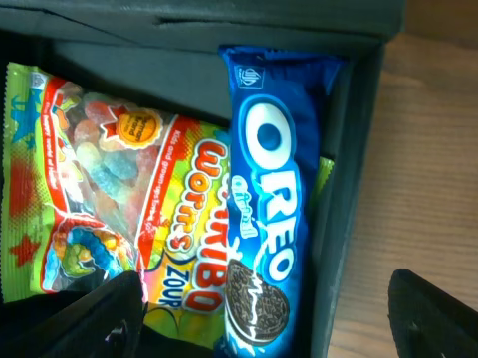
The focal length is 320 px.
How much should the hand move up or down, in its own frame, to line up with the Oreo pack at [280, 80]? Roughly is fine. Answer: 2 inches up.
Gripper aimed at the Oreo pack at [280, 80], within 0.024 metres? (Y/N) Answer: N.
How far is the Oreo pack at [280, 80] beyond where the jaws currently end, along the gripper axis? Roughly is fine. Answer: Approximately 3 inches.
